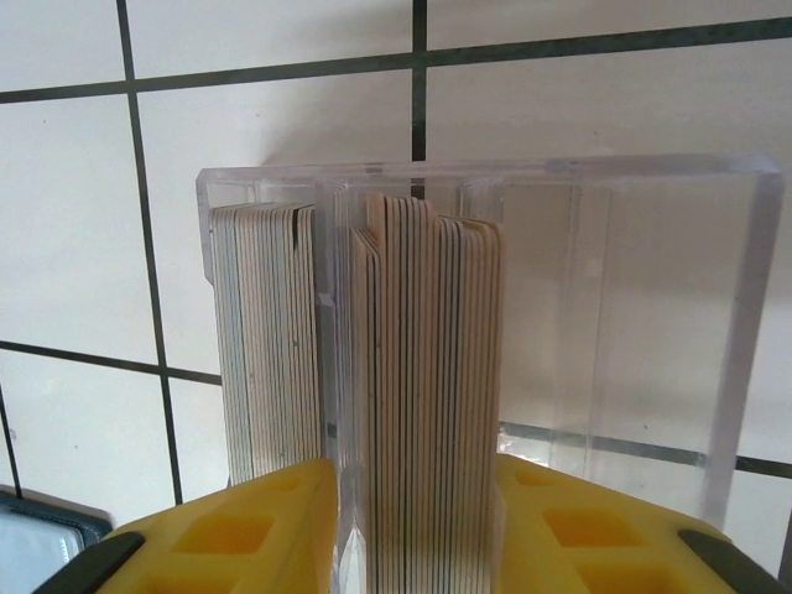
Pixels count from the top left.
[INFO] finger-to-credit cards at (427, 371) gap: 25 mm.
